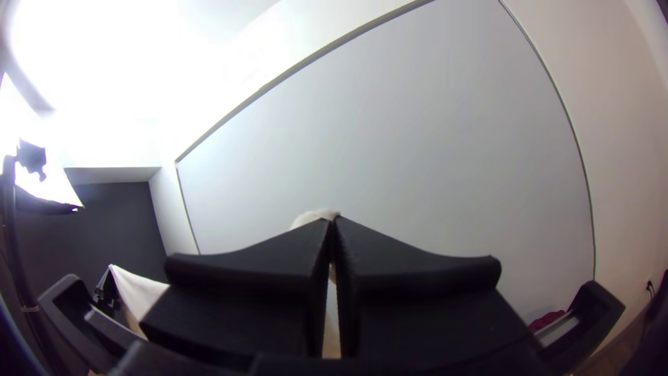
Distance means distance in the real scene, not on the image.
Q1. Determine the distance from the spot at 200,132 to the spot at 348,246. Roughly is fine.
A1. about 130 centimetres

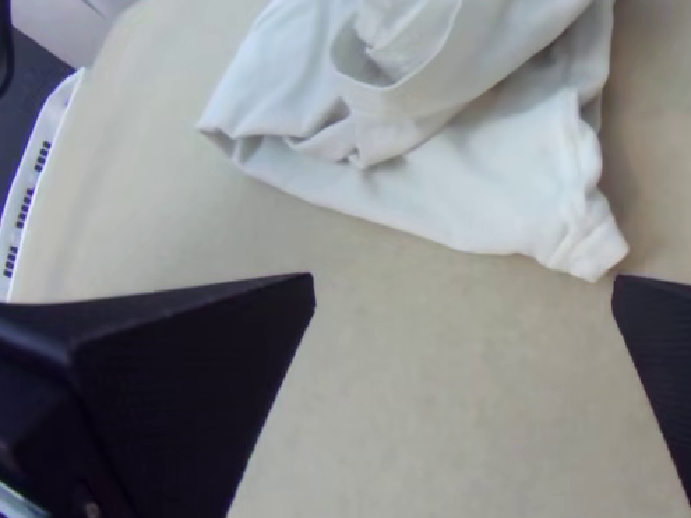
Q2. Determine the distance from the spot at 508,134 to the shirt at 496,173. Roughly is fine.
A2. about 2 centimetres

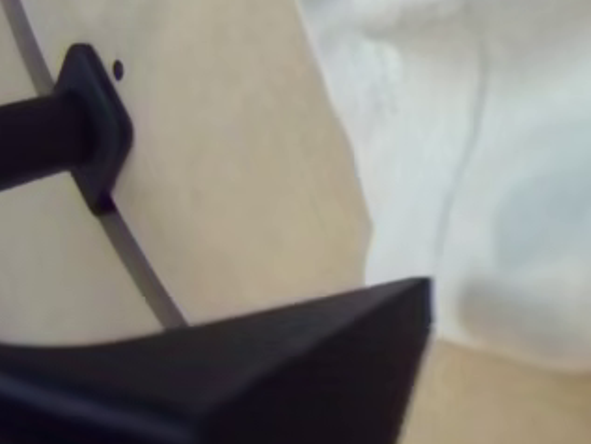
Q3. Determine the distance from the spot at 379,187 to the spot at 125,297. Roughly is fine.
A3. about 16 centimetres

